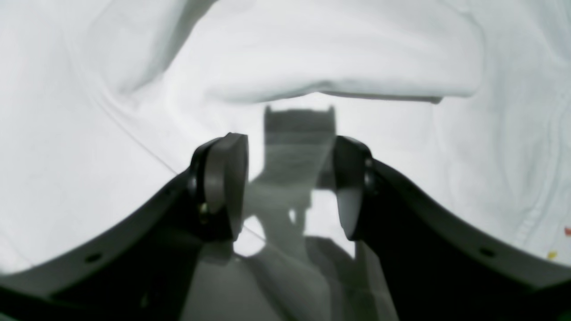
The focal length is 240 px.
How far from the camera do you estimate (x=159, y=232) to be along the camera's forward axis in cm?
6.5

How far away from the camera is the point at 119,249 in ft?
0.18

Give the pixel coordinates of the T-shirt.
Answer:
(334,58)

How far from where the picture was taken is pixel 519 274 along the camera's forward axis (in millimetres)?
44

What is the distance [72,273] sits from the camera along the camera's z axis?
0.153ft

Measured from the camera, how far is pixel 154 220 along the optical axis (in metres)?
0.07
